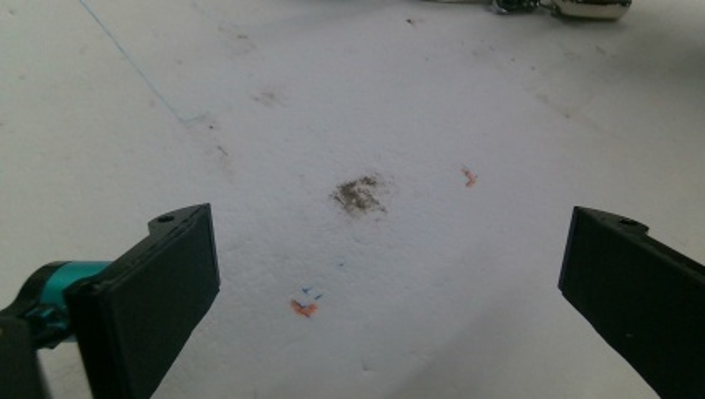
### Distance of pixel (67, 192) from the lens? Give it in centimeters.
Approximately 14.0 cm.

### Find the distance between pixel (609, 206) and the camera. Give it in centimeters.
18.0 cm.

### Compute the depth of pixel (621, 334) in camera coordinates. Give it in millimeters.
About 78 mm.

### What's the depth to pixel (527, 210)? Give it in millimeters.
170 mm or so.

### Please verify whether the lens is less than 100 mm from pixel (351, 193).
no

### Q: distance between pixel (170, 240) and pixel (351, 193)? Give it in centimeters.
Around 9.7 cm, point to point.

